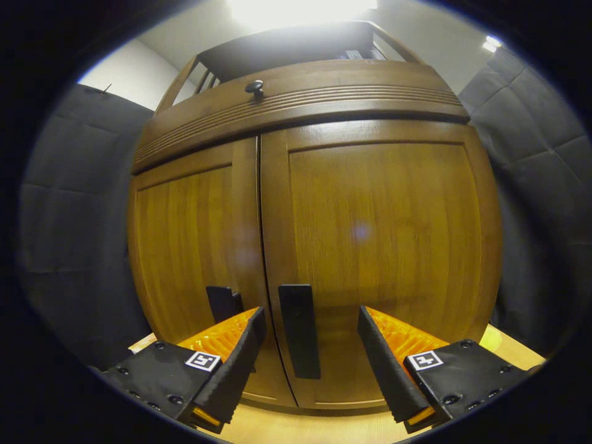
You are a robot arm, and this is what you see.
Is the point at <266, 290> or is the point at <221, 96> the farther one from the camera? The point at <221, 96>.
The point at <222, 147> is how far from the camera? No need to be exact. 22 centimeters.
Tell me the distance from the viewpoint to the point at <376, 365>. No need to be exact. 8 centimeters.
